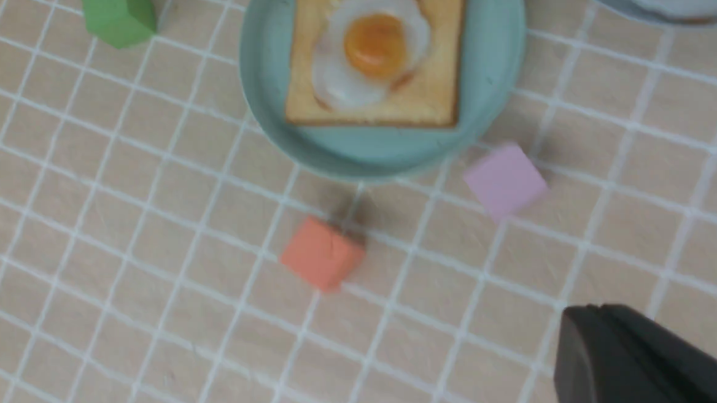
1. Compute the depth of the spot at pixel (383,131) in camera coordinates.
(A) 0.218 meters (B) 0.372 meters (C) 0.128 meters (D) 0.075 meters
(B) 0.372 meters
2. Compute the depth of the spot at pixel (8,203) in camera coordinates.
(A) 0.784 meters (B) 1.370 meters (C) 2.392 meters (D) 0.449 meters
(D) 0.449 meters
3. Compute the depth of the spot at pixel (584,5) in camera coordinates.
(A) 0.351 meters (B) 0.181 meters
(A) 0.351 meters
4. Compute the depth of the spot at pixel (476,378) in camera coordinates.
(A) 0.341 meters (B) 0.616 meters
(A) 0.341 meters
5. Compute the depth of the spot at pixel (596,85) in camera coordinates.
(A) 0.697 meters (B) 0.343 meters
(B) 0.343 meters
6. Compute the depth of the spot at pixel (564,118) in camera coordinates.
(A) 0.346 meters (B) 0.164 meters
(A) 0.346 meters
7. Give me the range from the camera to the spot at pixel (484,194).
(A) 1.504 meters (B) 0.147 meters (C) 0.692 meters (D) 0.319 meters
(D) 0.319 meters
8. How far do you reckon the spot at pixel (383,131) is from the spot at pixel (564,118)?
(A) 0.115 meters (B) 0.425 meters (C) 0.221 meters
(A) 0.115 meters
